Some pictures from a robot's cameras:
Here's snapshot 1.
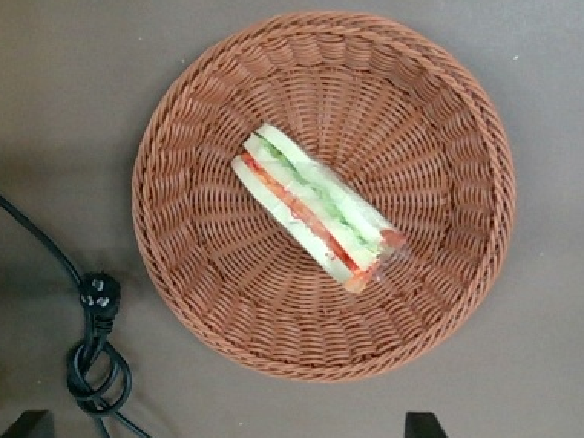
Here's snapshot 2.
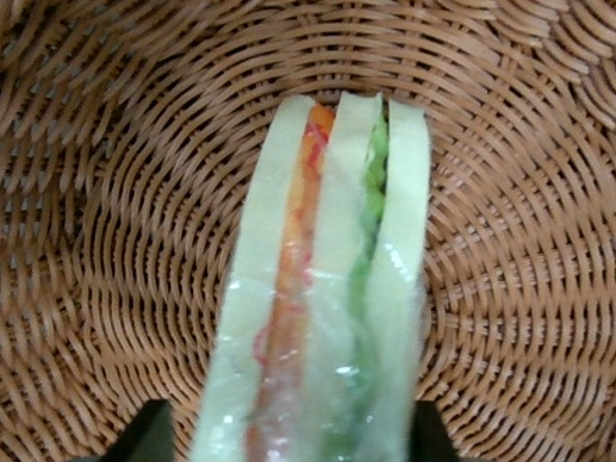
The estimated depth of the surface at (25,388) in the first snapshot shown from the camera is 56.9cm.
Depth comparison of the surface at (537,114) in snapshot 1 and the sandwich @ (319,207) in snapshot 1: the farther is the surface at (537,114) in snapshot 1.
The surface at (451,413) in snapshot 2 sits 20.5cm from the camera.
